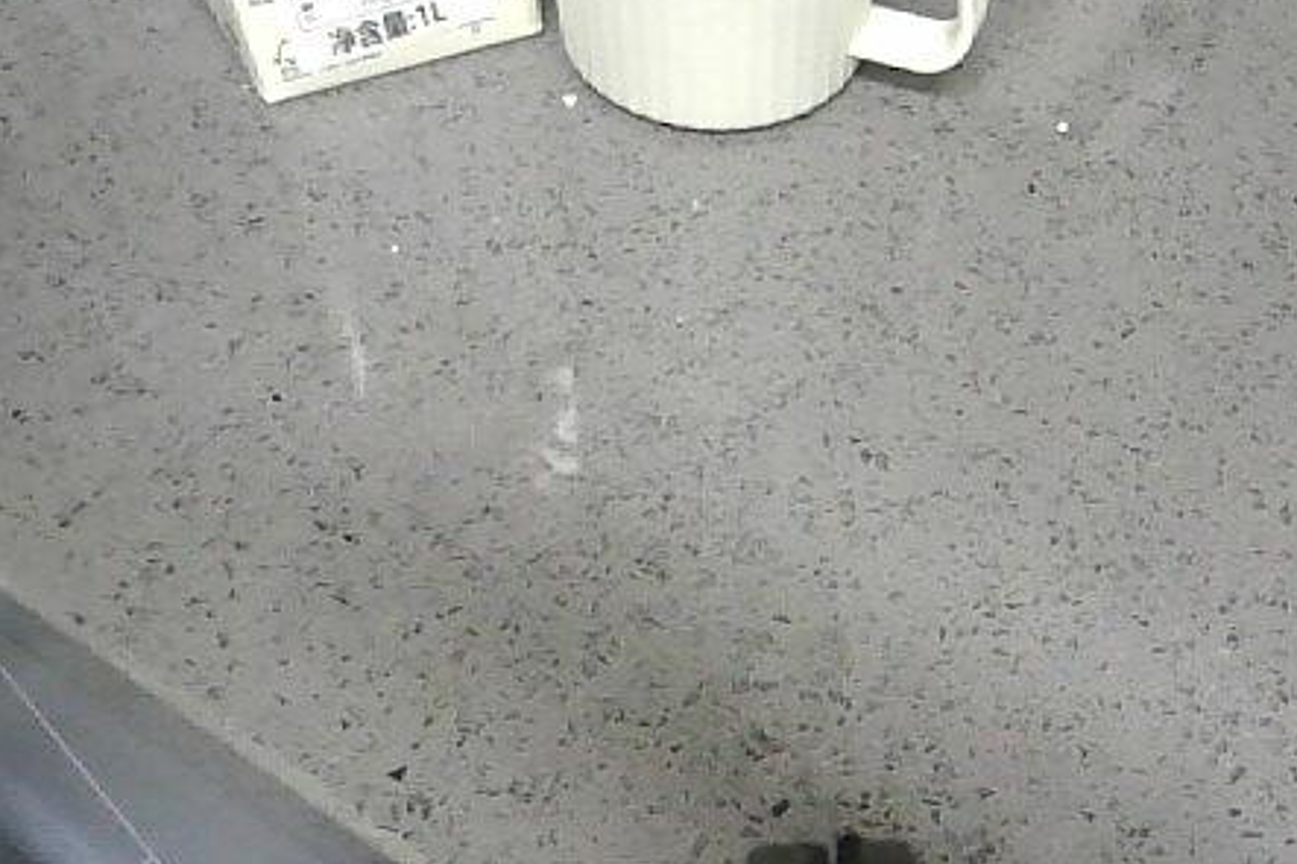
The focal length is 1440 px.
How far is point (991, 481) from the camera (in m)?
0.289
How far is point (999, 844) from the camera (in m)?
0.243
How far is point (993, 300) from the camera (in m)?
0.318
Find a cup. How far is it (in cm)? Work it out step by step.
Location: (692, 27)
Endpoints: (563, 30), (976, 30)
Span in pixels = 976 - 563 = 413 px
True span ~ 9.5 cm
Distance = focal length * true span / span in pixels = 1440 * 9.5 / 413 = 33.1 cm
